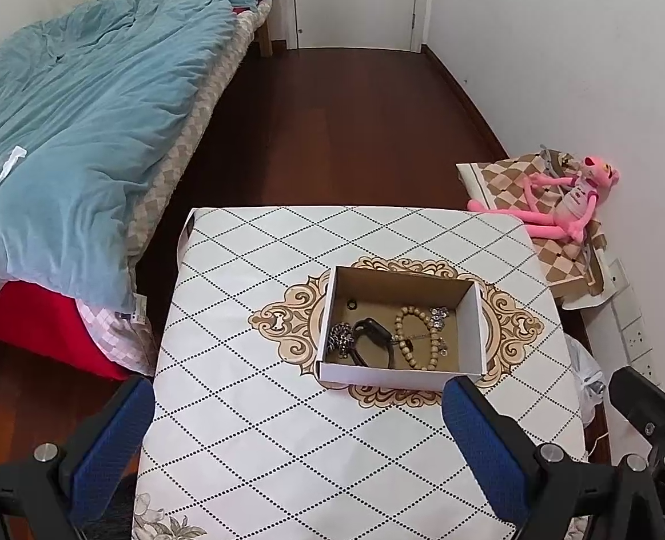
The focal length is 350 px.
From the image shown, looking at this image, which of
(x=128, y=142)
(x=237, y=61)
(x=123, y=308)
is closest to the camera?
(x=123, y=308)

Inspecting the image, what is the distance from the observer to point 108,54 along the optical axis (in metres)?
0.846

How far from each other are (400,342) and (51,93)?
113.4cm

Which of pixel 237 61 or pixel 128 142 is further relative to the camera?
pixel 237 61

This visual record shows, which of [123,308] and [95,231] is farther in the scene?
[123,308]

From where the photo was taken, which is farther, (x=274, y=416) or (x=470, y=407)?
(x=274, y=416)

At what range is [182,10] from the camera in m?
0.985

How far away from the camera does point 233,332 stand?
429 millimetres

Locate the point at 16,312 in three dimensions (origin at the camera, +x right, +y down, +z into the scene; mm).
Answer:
(-614, 83, 475)

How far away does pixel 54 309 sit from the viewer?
0.453m

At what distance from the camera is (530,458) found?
0.225ft

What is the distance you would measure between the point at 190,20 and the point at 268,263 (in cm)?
102.1

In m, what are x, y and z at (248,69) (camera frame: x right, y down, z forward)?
(-0.490, -1.247, 1.871)

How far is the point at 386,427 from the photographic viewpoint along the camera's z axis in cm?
36.9

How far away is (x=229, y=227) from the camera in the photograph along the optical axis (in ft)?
1.738

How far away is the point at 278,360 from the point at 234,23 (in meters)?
1.243

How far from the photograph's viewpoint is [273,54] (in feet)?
6.609

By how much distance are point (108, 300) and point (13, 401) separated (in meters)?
0.785

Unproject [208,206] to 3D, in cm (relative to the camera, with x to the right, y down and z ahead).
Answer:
(-43.7, -23.0, 117.7)

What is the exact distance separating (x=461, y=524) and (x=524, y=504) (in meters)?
0.348

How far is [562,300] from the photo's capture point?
0.756 meters

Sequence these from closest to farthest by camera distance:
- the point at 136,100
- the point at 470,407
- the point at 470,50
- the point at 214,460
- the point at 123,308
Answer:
the point at 470,407, the point at 214,460, the point at 123,308, the point at 136,100, the point at 470,50
